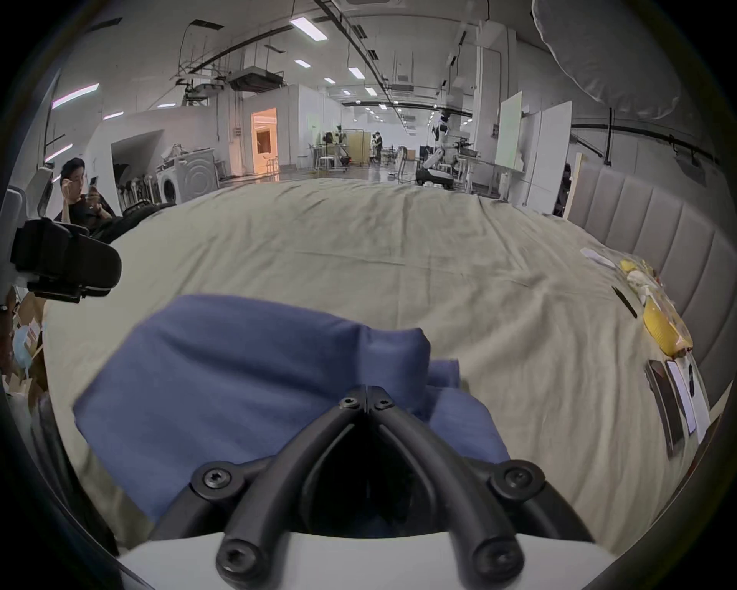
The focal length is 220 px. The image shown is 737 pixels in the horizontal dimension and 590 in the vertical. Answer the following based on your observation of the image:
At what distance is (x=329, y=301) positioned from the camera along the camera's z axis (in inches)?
8.26

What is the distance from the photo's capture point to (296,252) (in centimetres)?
28.9

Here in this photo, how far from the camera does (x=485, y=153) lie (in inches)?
162.22

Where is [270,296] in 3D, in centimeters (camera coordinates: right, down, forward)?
(-10.2, 0.1, 21.1)

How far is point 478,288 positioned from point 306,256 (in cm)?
22.3

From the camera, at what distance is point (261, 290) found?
0.219 m

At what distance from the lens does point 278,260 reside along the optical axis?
0.888 feet

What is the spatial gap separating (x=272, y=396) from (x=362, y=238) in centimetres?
26.6

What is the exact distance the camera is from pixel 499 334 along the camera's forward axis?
18.2 centimetres

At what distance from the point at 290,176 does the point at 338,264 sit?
19.220 feet

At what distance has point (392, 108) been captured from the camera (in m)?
5.117

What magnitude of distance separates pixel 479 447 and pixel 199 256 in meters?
0.408

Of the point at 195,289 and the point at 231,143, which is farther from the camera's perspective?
the point at 231,143

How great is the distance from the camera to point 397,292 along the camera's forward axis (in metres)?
0.226

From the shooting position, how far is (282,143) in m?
5.451

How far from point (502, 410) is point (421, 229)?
1.088 ft

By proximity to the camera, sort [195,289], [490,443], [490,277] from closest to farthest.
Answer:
[490,443]
[195,289]
[490,277]

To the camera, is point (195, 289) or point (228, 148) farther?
point (228, 148)

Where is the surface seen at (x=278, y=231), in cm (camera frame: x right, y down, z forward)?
(-16.0, -11.3, 35.4)

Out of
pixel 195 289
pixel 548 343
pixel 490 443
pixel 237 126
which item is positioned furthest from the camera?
pixel 237 126

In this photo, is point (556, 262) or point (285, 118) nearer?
point (556, 262)

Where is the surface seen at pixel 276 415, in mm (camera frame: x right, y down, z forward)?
(-57, 74, 114)

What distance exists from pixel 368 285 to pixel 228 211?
0.511 meters
